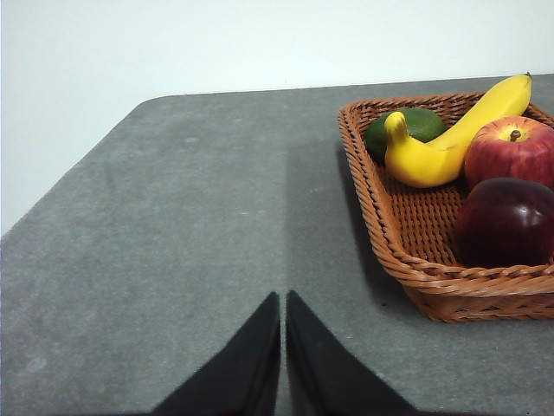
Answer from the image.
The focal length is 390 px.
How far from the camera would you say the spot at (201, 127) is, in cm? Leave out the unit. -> 57.9
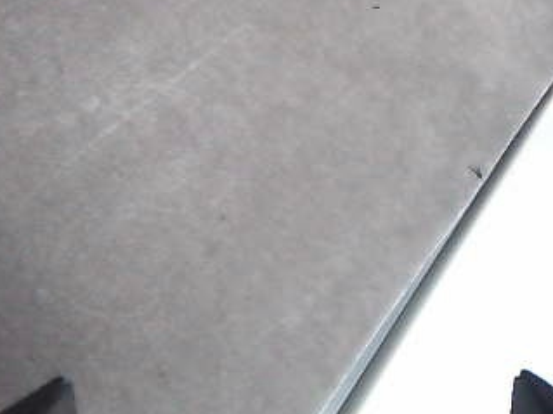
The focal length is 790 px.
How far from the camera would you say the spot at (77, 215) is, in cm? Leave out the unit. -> 30.8
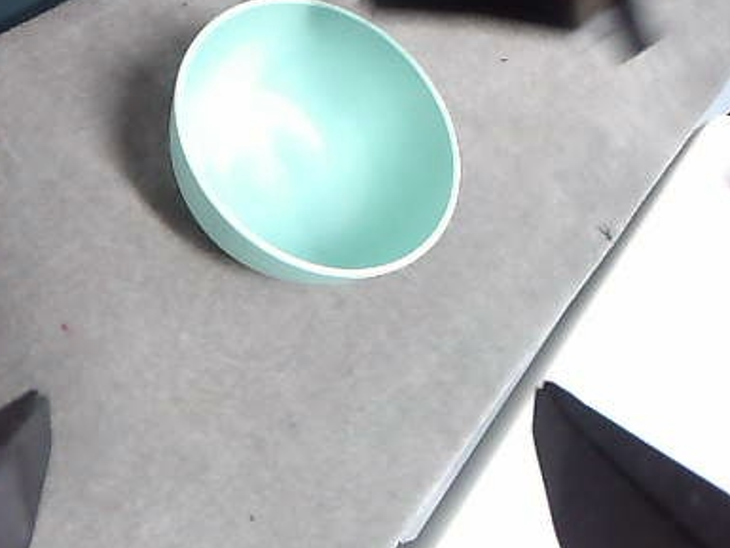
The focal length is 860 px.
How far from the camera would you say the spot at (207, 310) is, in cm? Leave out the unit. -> 33.8
